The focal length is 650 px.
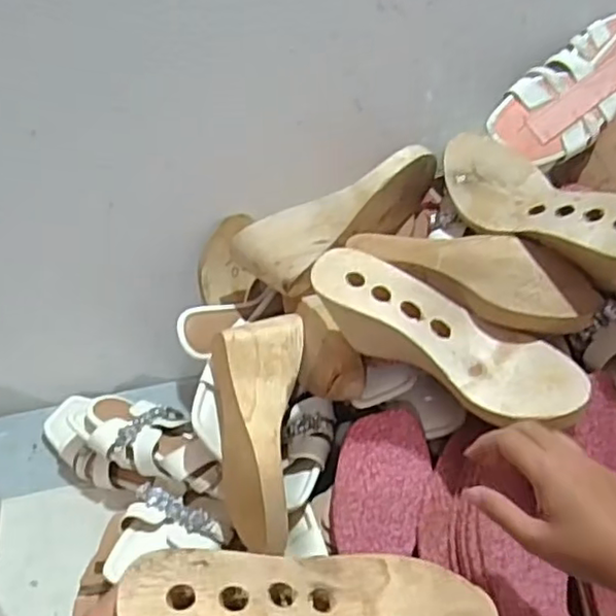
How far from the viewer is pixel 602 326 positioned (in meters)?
0.548

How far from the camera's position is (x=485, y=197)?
613 millimetres

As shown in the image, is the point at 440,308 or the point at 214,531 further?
the point at 214,531

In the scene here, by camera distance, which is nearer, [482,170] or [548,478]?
[548,478]

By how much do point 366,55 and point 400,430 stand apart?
37.6 cm

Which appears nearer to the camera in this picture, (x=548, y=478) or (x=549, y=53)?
(x=548, y=478)

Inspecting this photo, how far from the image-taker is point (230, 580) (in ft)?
1.321

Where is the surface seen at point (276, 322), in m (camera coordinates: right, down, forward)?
(-0.031, 0.015, 0.640)

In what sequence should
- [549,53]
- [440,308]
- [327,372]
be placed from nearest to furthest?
[440,308]
[327,372]
[549,53]

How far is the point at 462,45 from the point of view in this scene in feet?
2.247

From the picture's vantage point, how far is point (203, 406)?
2.071 feet

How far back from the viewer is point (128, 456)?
2.157ft

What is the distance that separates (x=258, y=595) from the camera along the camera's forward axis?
40.4cm

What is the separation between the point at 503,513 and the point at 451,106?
462mm

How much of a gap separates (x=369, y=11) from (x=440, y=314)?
1.036 ft

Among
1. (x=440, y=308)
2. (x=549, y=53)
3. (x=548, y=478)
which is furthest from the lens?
(x=549, y=53)

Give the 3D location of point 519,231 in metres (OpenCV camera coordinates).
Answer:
(0.184, -0.067, 0.570)

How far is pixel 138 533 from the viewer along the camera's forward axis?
63.0 centimetres

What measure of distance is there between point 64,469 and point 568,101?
2.169 feet

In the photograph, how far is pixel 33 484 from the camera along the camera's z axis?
0.722m

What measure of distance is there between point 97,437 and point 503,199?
46.6 cm

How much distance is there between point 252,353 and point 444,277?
192 millimetres

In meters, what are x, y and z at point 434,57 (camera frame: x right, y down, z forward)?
(0.132, -0.263, 0.686)
